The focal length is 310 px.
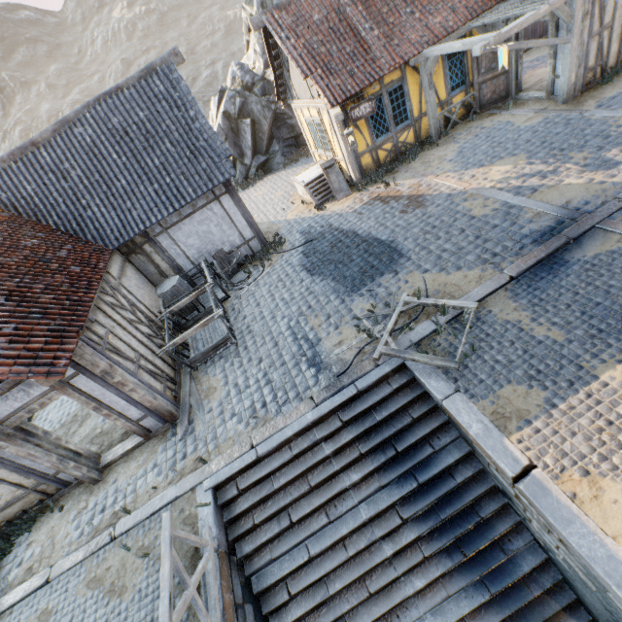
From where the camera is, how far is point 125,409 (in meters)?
6.73

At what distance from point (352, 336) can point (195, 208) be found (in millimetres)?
6753

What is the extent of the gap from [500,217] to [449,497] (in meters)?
6.32

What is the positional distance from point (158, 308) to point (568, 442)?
1033cm

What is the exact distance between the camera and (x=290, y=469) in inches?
228

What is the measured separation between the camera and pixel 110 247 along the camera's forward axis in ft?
29.6

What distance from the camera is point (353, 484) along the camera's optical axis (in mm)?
5637

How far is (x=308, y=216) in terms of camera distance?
12.1 metres

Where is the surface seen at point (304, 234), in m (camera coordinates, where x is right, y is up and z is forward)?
(-0.23, 2.75, 11.20)

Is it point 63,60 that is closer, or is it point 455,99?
point 455,99

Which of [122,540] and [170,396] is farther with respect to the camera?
[170,396]

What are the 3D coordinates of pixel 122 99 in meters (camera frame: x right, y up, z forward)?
(-5.52, 6.20, 9.12)

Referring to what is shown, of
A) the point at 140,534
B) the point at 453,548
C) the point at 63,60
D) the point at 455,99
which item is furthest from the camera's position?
the point at 63,60

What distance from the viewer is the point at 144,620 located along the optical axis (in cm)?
476

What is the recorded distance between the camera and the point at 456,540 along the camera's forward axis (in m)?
5.29

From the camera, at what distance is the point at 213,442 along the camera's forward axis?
21.4 ft

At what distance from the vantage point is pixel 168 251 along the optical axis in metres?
10.5

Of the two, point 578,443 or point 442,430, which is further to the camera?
point 442,430

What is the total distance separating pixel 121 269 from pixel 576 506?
10.9 m

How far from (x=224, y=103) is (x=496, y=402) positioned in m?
19.8

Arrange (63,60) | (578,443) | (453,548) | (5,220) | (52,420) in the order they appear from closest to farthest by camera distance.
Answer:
(578,443), (453,548), (5,220), (52,420), (63,60)

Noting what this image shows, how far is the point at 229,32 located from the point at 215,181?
7080 centimetres

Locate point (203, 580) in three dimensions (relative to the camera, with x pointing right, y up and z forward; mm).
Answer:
(-1650, -4143, 4777)
